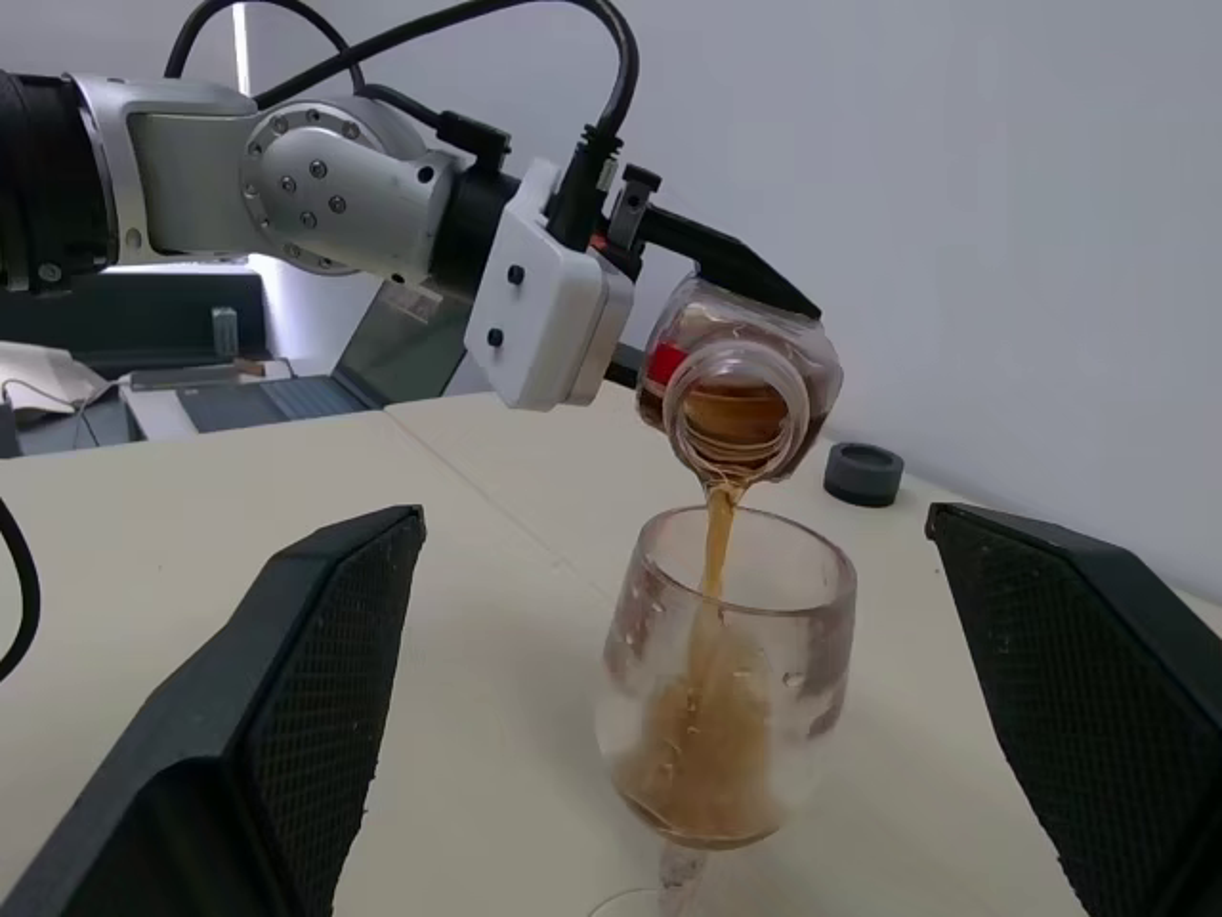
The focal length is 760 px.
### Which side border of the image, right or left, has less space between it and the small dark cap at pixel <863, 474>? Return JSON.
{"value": "right"}

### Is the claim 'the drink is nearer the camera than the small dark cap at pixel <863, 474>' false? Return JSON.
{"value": "no"}

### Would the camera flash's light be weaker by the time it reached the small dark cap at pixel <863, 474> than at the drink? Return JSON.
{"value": "yes"}

